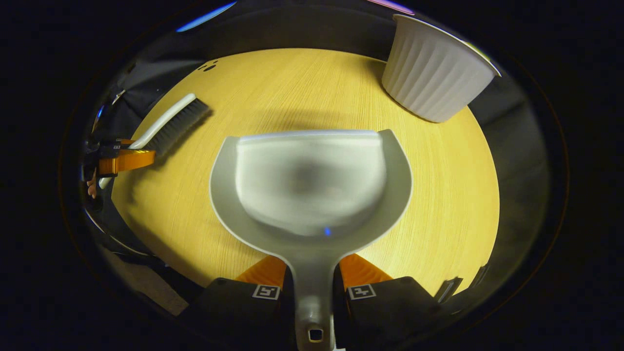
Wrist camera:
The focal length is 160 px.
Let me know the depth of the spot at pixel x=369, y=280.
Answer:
Approx. 7.7 centimetres.
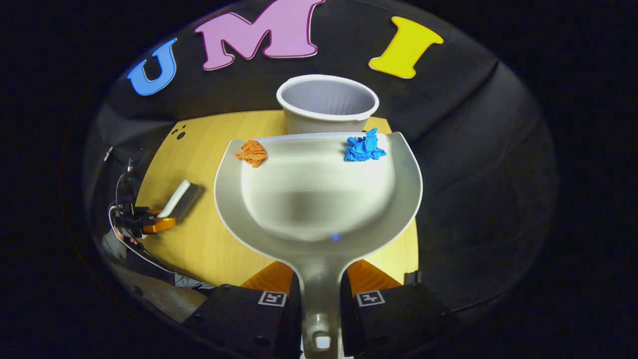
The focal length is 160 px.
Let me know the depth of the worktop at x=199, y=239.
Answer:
Approx. 35.4 centimetres.
